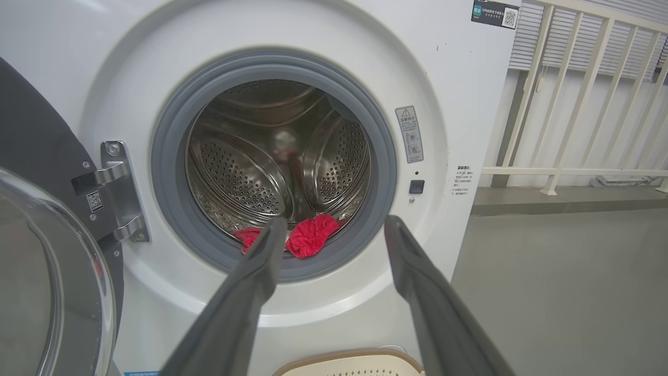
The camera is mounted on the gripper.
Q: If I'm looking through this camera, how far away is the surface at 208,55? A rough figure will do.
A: That's 28 centimeters.
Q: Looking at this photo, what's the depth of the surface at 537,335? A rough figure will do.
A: Looks like 70 centimeters.
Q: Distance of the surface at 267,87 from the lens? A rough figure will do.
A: Roughly 61 centimeters from the viewpoint.
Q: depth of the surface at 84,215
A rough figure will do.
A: The depth is 26 centimeters.
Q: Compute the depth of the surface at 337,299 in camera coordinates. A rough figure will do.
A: Somewhere near 46 centimeters.
